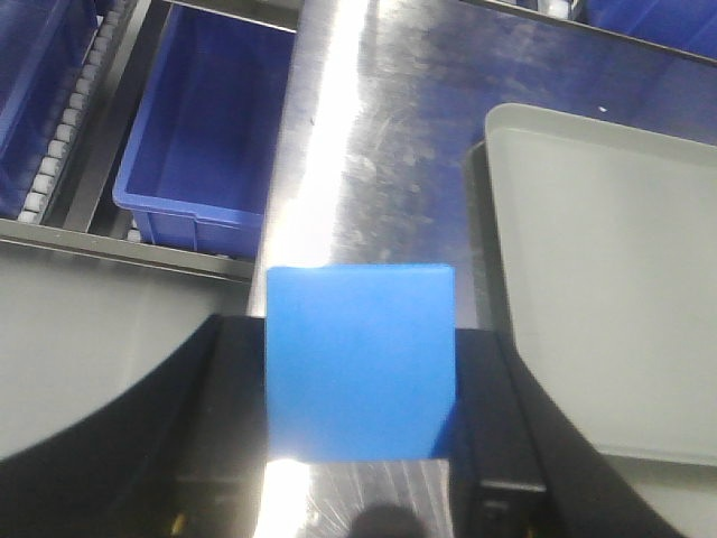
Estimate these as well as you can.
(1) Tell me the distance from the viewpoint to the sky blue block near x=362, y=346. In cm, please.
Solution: Approximately 9.7 centimeters.
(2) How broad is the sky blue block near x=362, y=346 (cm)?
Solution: I'd estimate 3.3 centimeters.
